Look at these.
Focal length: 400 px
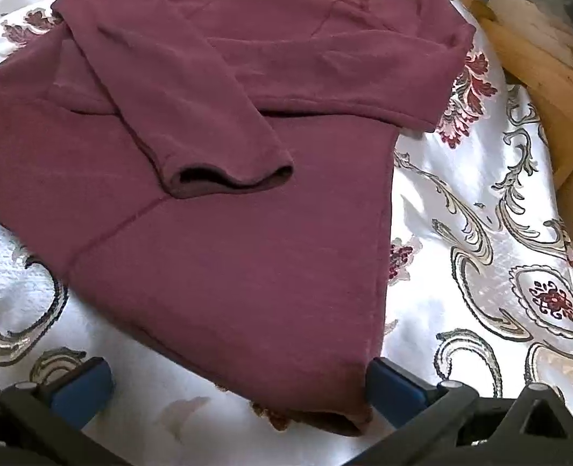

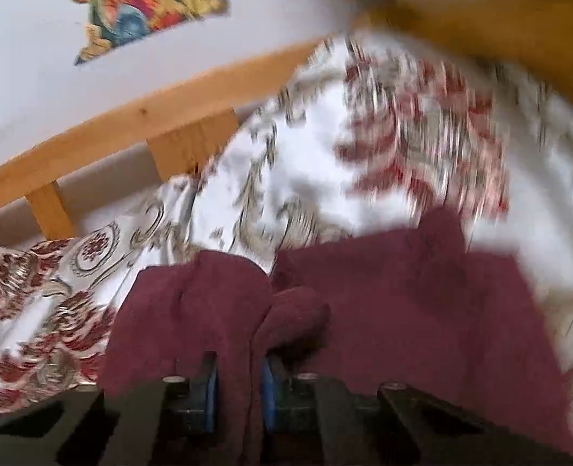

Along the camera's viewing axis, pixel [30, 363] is 29 cm out.
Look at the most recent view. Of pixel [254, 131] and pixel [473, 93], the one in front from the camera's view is pixel [473, 93].
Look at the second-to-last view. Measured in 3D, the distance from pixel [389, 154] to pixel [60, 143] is 22 cm.
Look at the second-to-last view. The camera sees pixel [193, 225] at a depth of 21 cm.
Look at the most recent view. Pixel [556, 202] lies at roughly 24 cm from the camera.
